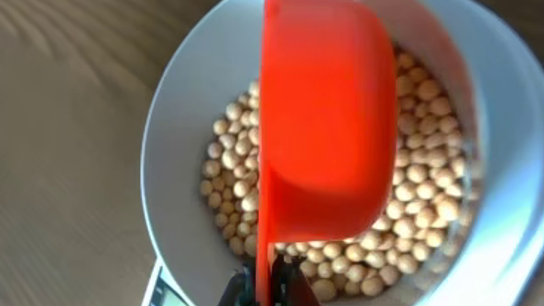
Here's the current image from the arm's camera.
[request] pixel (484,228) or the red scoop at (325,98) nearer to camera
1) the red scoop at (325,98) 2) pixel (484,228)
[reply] 1
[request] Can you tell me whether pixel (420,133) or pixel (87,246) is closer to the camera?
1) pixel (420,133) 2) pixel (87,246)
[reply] 1
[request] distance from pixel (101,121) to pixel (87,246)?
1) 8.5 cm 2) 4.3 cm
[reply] 1
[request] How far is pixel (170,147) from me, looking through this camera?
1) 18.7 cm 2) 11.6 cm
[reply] 1
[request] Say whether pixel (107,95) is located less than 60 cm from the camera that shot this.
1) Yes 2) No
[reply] 1
